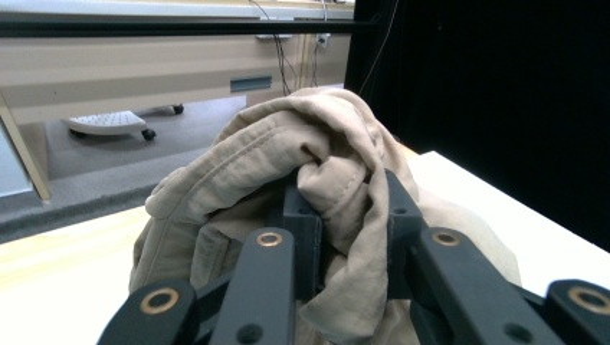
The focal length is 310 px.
Input: Range to the cloth located at (317, 178) in cm? Return JSON.
Output: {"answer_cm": 8.4}
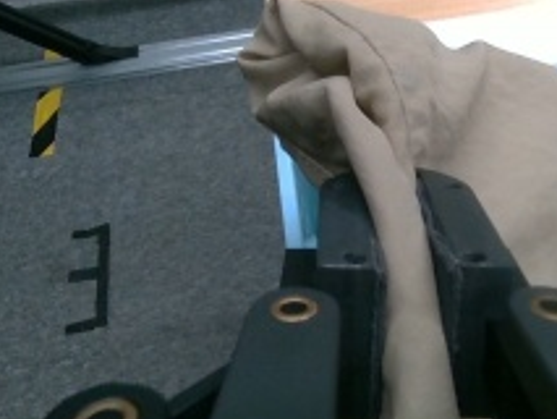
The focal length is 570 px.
Input: Range to the point at (194, 100) in cm? Return JSON.
Output: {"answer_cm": 118.5}
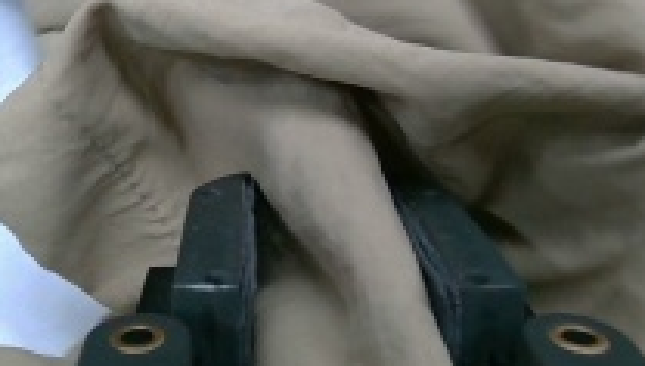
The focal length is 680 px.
Input: Range to the point at (206, 274) in cm? Return JSON.
Output: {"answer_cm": 7.4}
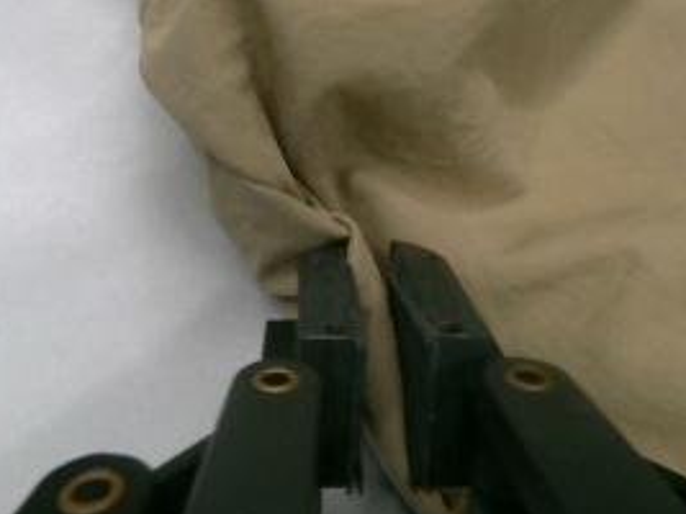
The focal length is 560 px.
Input: Range to the shorts located at (597, 145) in cm? Return JSON.
Output: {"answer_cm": 12.0}
